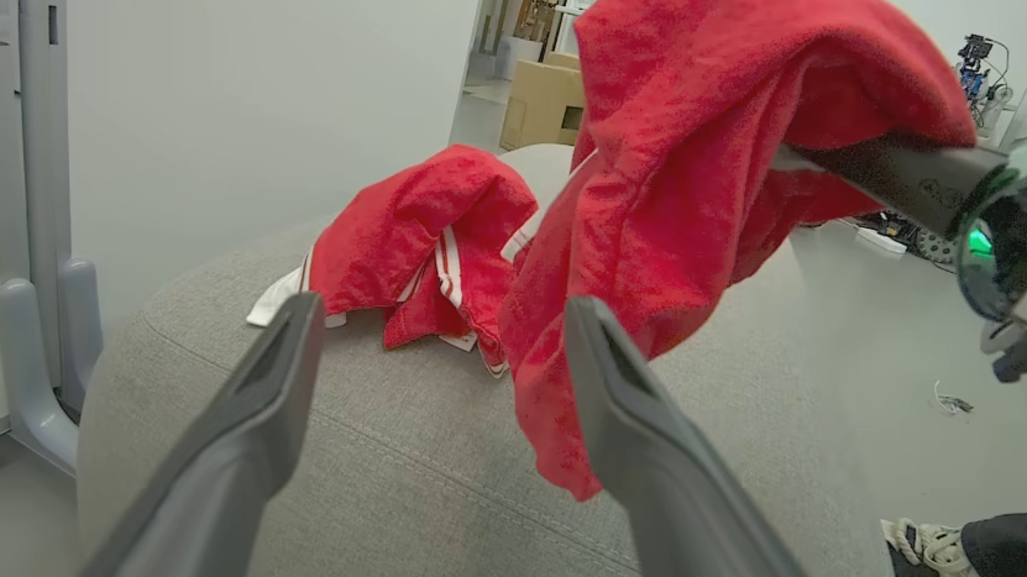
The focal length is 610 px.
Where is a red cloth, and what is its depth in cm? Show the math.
Location: (405, 255)
Opposite edges: (398, 345), (443, 151)
Size in pixels = √((443 − 398)² + (345 − 151)²) = 199 px
True size ≈ 12.6 cm
Depth = focal length × true size / size in pixels = 610 × 12.6 / 199 = 38.6 cm
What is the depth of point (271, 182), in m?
0.912
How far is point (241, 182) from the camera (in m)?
0.853
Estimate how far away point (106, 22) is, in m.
0.596
